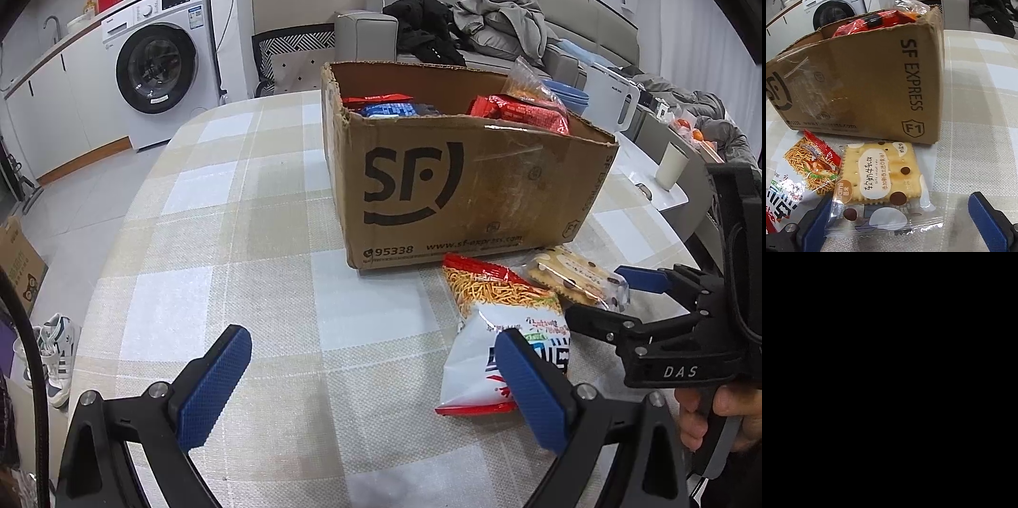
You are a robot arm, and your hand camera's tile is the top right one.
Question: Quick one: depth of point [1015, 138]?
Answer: The camera is 143mm from point [1015, 138].

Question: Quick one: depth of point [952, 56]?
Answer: The camera is 283mm from point [952, 56].

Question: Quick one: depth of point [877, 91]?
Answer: The camera is 117mm from point [877, 91].

